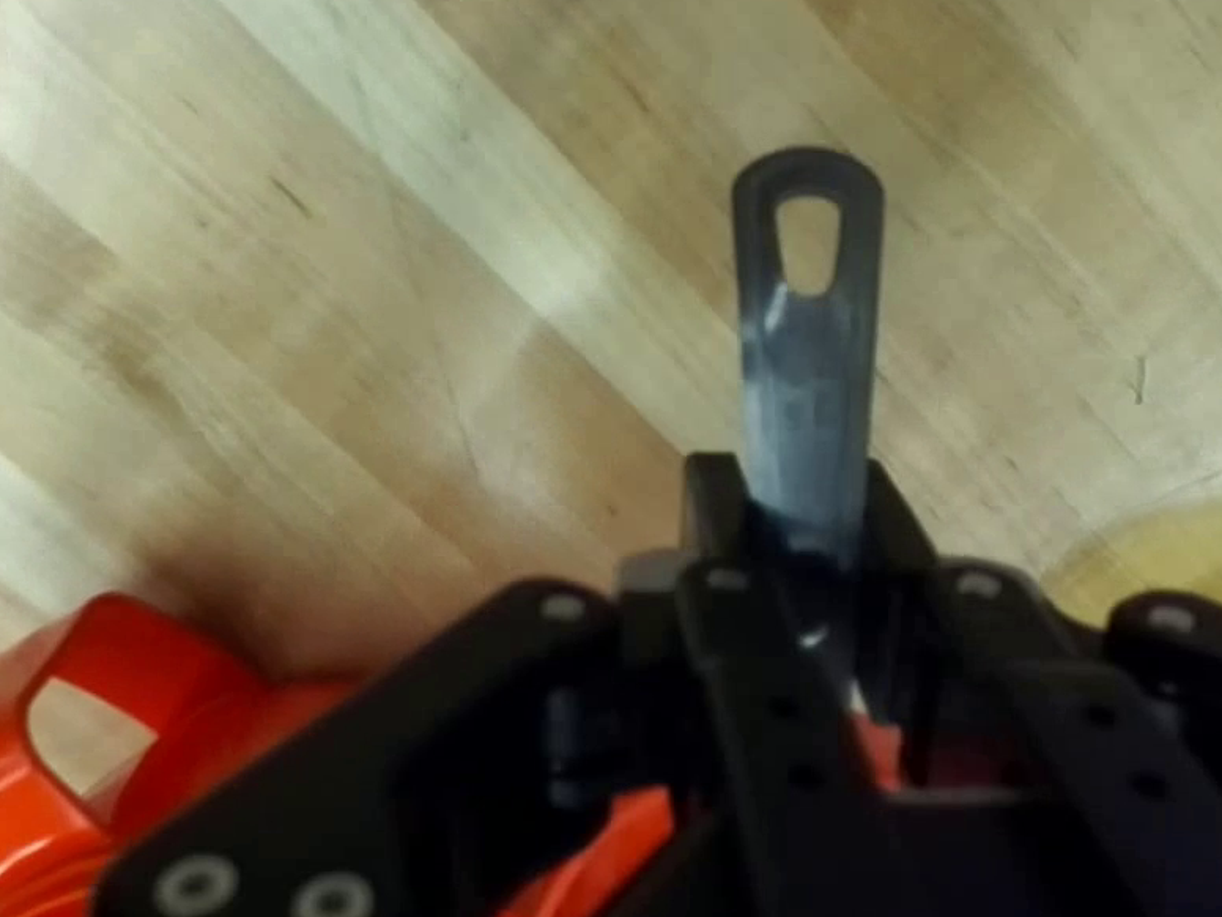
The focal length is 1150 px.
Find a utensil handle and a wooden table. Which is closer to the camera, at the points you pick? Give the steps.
Utensil handle: pixel (811, 363), depth ≈ 14.5 cm
Wooden table: pixel (336, 369), depth ≈ 24.4 cm
Compare the depths: 14.5 < 24.4
Closer: utensil handle
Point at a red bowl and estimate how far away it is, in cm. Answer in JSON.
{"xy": [202, 739], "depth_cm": 24.7}
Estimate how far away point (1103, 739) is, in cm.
9.4
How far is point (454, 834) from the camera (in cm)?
10.0
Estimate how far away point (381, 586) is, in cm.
26.3
